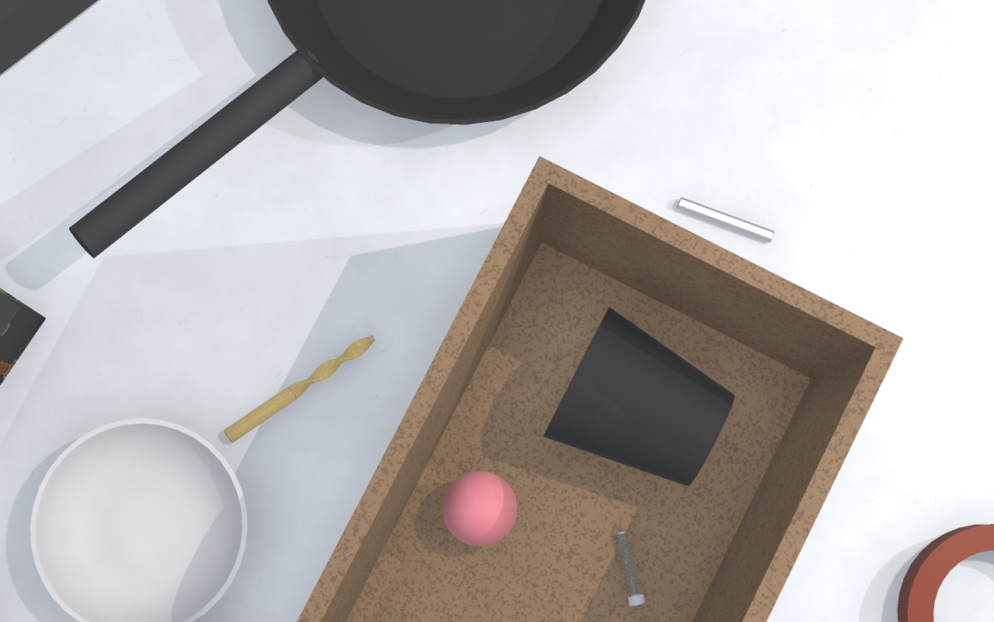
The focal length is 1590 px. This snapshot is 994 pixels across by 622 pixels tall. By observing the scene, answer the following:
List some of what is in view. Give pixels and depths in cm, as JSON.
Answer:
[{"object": "ball", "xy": [479, 508], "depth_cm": 89.1}]

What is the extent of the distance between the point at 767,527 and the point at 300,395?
0.950 feet

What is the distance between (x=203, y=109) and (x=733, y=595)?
0.431 m

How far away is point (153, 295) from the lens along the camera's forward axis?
955mm

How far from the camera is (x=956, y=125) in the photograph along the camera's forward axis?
38.00 inches

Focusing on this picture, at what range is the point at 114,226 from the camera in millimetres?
890

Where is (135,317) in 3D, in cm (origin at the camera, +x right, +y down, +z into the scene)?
(-21.7, 0.4, 95.3)

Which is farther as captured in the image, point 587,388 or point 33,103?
point 33,103

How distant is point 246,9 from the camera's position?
0.978m

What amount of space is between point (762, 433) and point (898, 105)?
218mm

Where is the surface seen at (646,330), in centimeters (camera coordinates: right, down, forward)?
(8.9, 1.1, 94.7)

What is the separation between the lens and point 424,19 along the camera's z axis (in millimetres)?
973

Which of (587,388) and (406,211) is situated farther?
(406,211)

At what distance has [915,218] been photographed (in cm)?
95.8

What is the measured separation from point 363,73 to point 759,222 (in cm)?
25.5

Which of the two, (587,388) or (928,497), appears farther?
(928,497)

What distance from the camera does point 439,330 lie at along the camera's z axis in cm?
95.1

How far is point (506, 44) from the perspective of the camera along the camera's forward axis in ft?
3.182
